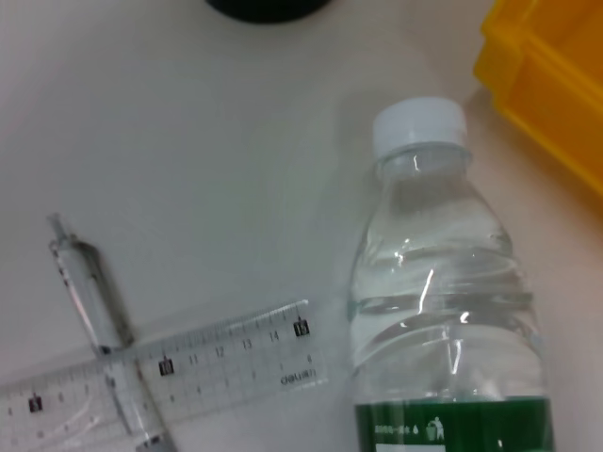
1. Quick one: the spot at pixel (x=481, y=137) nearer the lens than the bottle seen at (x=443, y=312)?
No.
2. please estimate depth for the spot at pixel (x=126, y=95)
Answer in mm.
Estimated at 244 mm.
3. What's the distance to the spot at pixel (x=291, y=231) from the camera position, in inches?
It's roughly 8.9 in from the lens.
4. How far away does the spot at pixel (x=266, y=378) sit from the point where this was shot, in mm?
It's roughly 206 mm from the lens.
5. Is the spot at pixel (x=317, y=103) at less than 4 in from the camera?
No.
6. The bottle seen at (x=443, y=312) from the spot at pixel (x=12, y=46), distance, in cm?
That's roughly 21.5 cm.
